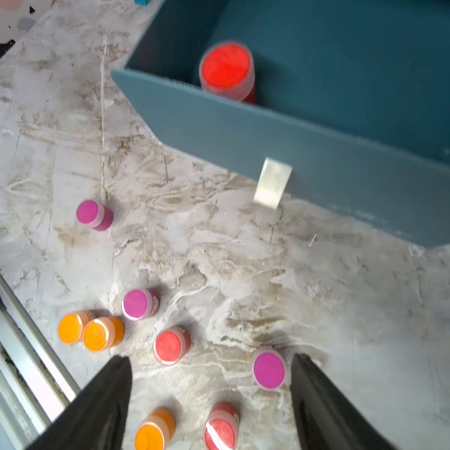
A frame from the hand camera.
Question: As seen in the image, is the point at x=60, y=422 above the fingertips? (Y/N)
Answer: N.

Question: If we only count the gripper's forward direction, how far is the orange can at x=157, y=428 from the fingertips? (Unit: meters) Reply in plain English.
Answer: The along-axis distance from the fingertips to the orange can at x=157, y=428 works out to 0.076 m.

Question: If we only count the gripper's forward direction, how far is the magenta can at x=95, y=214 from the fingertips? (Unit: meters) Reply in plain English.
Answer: The along-axis distance from the fingertips to the magenta can at x=95, y=214 works out to 0.225 m.

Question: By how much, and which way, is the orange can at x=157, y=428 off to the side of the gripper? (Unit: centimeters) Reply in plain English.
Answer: The sideways correction needed to align the end effector with the orange can at x=157, y=428 is 5.4 cm left.

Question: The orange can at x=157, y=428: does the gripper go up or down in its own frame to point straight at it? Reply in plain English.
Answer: In the tool frame, the vertical direction toward the orange can at x=157, y=428 is down.

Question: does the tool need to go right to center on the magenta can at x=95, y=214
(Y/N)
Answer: N

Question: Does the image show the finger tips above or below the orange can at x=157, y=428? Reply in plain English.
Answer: In the image, the finger tips are above the orange can at x=157, y=428.

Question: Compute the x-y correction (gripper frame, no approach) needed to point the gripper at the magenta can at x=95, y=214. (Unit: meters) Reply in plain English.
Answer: To line the gripper up with the magenta can at x=95, y=214 in its own frame, it should move 0.149 m left and 0.045 m down.

